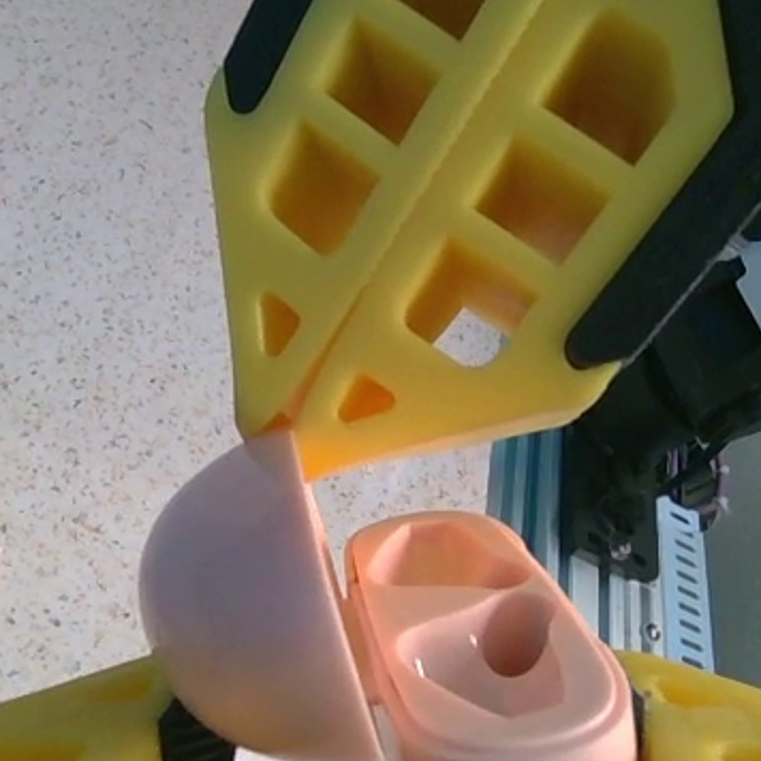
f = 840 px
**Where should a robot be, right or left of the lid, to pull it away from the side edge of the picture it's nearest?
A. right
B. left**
A

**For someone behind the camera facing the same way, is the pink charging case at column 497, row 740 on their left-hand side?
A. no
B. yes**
A

